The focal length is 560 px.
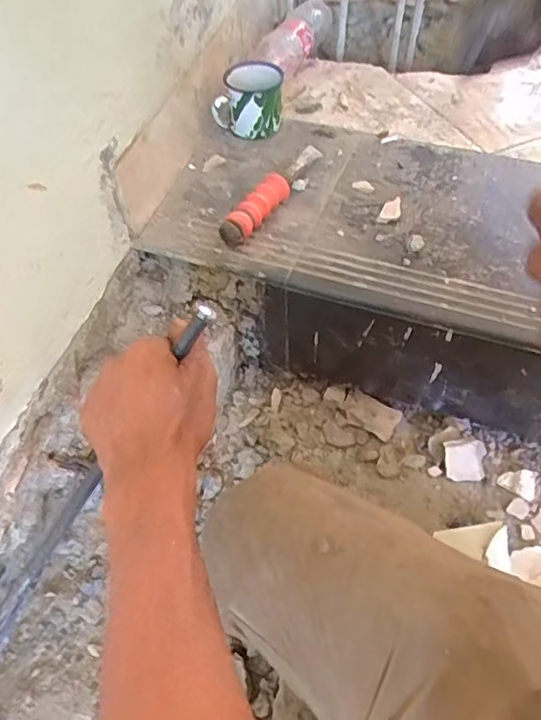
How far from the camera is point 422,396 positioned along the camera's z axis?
65.7 cm

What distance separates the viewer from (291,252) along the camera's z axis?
24.30 inches

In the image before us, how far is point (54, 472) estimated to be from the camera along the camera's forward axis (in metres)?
0.58

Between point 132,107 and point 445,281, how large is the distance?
36.5 centimetres

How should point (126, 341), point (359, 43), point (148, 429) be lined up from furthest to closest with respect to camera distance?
point (359, 43), point (126, 341), point (148, 429)

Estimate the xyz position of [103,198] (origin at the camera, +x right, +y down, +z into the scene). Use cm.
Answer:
(-16.4, -15.9, 55.4)

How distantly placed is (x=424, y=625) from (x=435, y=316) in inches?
11.22

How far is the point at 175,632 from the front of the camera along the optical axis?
0.890 ft

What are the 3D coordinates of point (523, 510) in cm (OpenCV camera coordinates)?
(28.9, 17.2, 64.4)

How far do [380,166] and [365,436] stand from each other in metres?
0.34

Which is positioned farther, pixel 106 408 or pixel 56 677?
pixel 56 677

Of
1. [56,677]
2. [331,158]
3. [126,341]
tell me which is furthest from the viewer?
[331,158]

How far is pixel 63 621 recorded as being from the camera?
1.851 ft

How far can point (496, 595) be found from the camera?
0.41m

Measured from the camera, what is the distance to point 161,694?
0.25 metres

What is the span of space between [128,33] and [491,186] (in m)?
0.44

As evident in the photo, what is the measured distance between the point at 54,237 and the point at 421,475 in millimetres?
481

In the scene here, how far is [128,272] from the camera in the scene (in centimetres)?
64.6

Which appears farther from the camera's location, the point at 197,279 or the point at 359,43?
the point at 359,43

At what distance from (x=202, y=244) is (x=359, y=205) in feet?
0.63

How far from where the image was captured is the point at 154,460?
1.136 ft

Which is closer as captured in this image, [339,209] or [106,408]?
[106,408]

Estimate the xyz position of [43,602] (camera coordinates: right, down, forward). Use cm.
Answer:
(-23.1, 24.7, 57.2)
